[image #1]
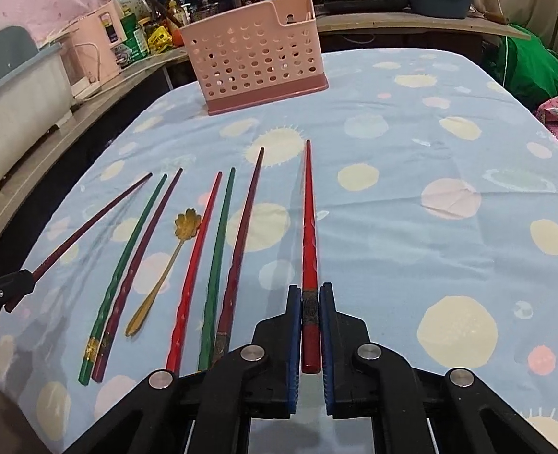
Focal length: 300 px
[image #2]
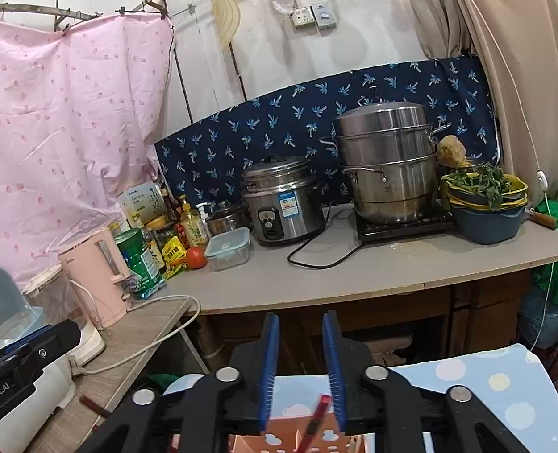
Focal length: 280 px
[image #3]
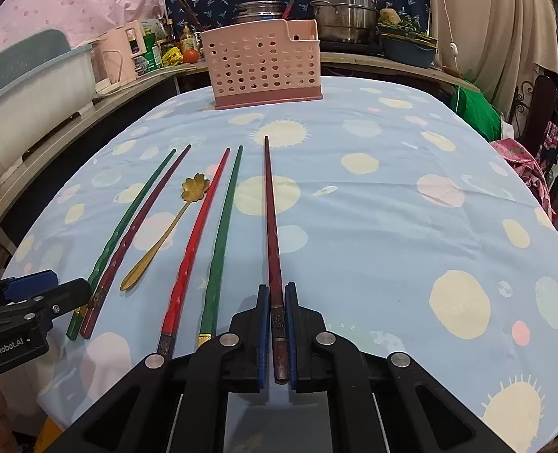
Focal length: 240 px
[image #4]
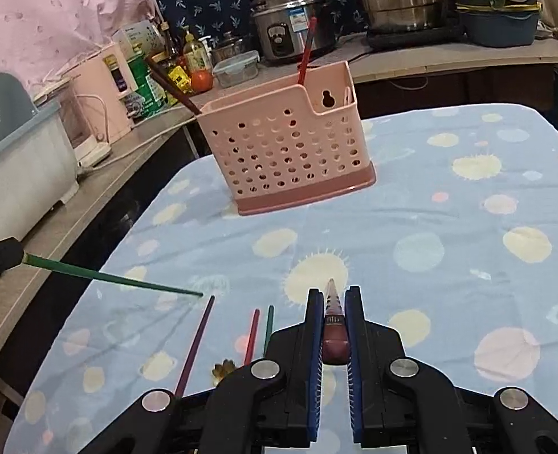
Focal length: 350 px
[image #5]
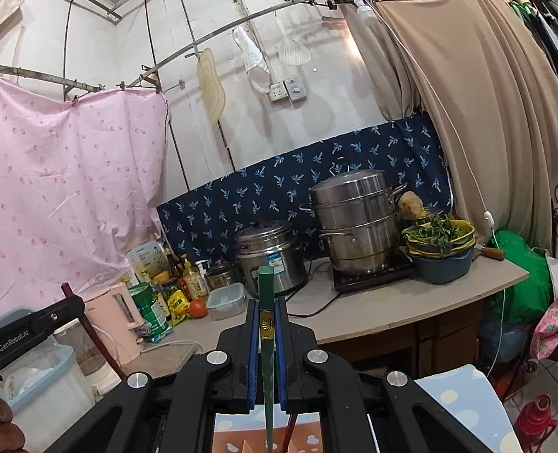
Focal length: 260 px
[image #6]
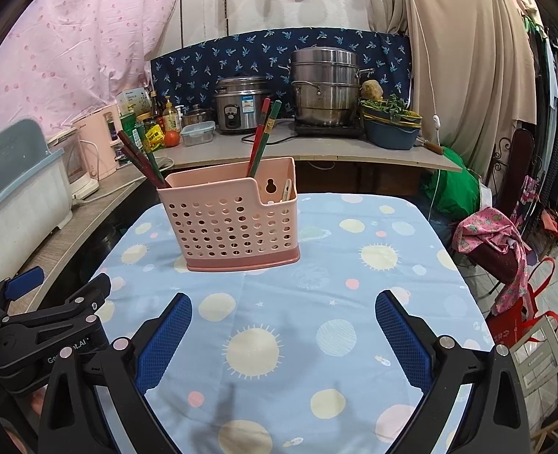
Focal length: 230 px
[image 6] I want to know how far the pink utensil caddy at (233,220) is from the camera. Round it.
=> Estimated at 0.30 metres.
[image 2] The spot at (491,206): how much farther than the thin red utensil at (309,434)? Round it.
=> Approximately 0.29 metres.
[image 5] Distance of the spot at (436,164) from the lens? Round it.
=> I'd estimate 0.94 metres.
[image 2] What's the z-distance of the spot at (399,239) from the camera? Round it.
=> Around 0.72 metres.
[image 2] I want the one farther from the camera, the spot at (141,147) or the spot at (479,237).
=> Probably the spot at (141,147).
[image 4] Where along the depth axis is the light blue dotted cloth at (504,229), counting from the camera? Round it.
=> Somewhere near 0.28 metres.
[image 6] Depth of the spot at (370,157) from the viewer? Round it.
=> The camera is 0.66 metres from the spot at (370,157).
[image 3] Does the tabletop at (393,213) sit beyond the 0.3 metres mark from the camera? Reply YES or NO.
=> NO
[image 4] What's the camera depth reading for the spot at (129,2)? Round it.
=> 1.11 metres or so.
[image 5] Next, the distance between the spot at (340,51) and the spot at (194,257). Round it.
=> Roughly 1.37 metres.
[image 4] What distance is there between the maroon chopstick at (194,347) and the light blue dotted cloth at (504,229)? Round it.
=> I'd say 0.31 metres.
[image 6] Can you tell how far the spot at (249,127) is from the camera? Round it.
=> The depth is 0.92 metres.
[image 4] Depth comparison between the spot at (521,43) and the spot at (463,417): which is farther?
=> The spot at (521,43), I'd say.
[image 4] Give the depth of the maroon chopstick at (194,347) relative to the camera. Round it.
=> I'd estimate 0.32 metres.
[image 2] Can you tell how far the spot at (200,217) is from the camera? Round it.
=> The camera is 1.10 metres from the spot at (200,217).
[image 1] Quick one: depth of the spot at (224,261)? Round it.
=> Roughly 0.22 metres.
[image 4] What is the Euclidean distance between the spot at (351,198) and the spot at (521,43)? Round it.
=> I get 0.71 metres.
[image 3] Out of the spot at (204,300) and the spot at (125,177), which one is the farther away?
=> My answer is the spot at (125,177).
